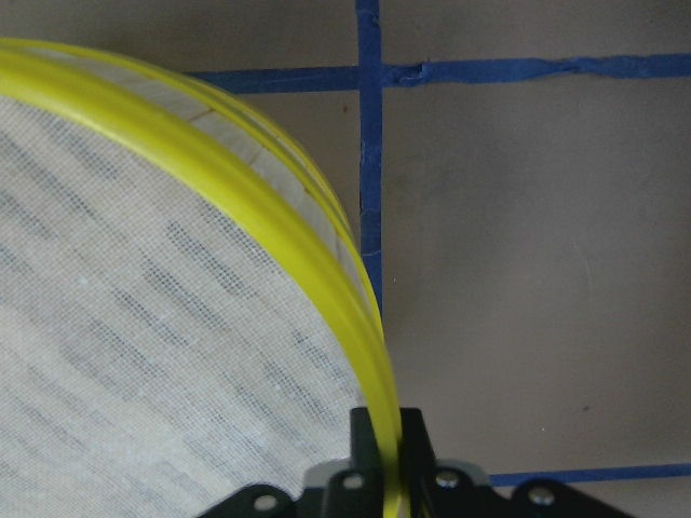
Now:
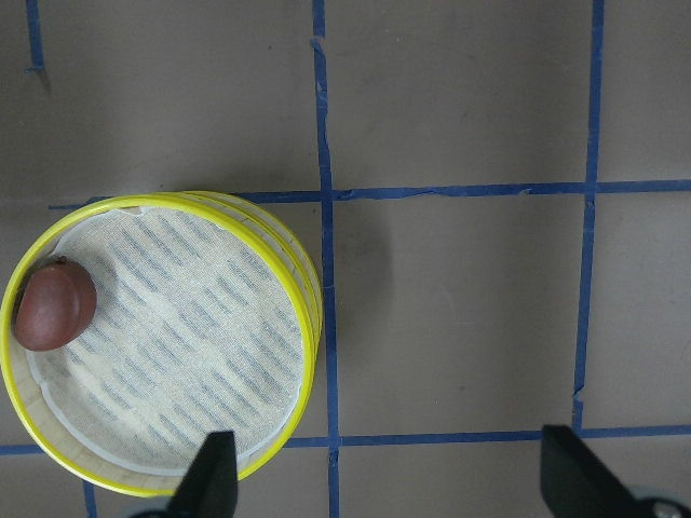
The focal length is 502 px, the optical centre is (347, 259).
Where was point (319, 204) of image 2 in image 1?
[354, 95]
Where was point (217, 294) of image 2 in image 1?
[150, 309]
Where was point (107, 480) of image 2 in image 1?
out of view
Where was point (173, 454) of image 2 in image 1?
out of view
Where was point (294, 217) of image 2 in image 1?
[305, 122]
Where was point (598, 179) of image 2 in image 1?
out of view
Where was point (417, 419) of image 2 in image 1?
[510, 456]
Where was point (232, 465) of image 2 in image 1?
on the gripper
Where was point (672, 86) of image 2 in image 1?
out of view
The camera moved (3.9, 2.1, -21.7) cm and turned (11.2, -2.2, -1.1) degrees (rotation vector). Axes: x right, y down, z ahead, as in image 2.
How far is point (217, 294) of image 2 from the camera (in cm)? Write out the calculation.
Match in image 1: (150, 309)
Lens distortion: small
Without the rotation = (150, 309) rotated by (-11.2, 2.2, 1.1) degrees = (163, 406)
Parallax in y = 406 - 294 = 112 px
Pixels from centre = 406 - 259 = 147 px
Depth = (focal length * move down - pixels from centre * move ahead) / parallax = (502 * 2.1 - 147 * (-21.7)) / 112 = (1054.2 - (-3189.9)) / 112 = 4244.1 / 112 = 37.9 cm
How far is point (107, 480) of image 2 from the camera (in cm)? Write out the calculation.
Match in image 1: out of view, so can't triangulate
Depth ~ 35.9 cm
